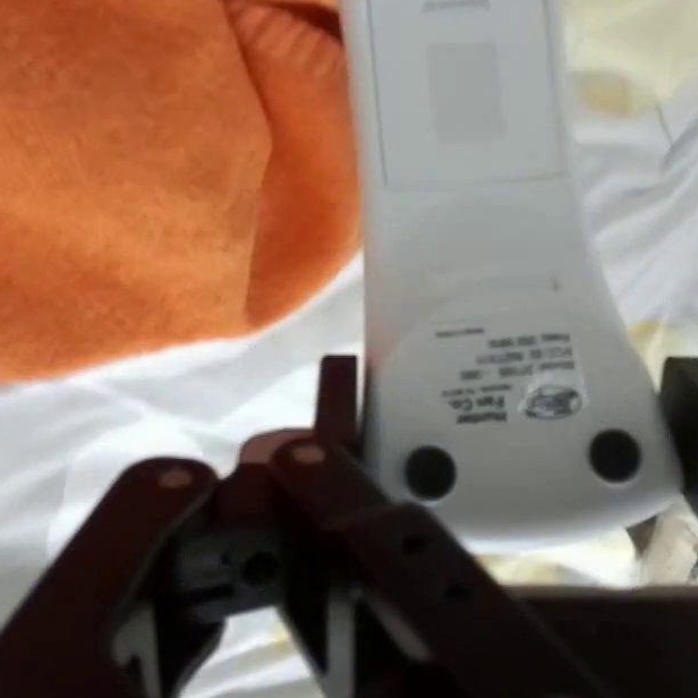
The camera defines the axes x right, y down, z forward. What's the position of the white remote control relative to it in cm?
(2.8, 2.0, 14.4)
I need the 3D location of the label in the camera's coordinate frame (x right, y down, z forward). What is it in cm?
(2.8, 1.1, 14.7)
